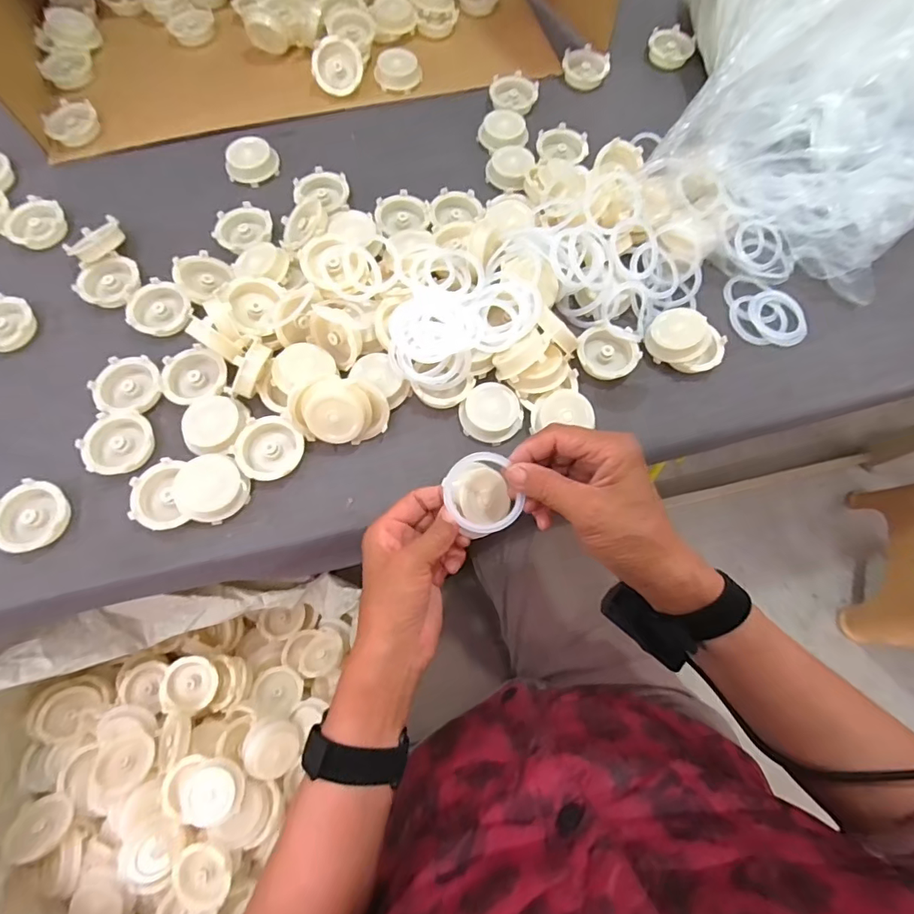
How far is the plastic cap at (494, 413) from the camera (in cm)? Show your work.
Edges: (458, 413), (523, 413)
Real size: about 6.0 cm
Size in pixels = 523 - 458 = 65 px
Focal length: about 480 px
Depth = focal length * real size / size in pixels = 480 * 6.0 / 65 = 44.3 cm
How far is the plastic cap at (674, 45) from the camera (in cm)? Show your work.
Edges: (647, 48), (695, 48)
Real size: about 6.4 cm
Size in pixels = 695 - 647 = 48 px
Depth = focal length * real size / size in pixels = 480 * 6.4 / 48 = 64.0 cm
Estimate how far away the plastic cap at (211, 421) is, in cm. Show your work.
Edges: (181, 419), (249, 419)
Real size: about 6.0 cm
Size in pixels = 249 - 181 = 68 px
Depth = focal length * real size / size in pixels = 480 * 6.0 / 68 = 42.4 cm
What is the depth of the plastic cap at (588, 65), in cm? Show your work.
Edges: (561, 66), (610, 66)
Real size: about 6.3 cm
Size in pixels = 610 - 561 = 49 px
Depth = focal length * real size / size in pixels = 480 * 6.3 / 49 = 61.7 cm
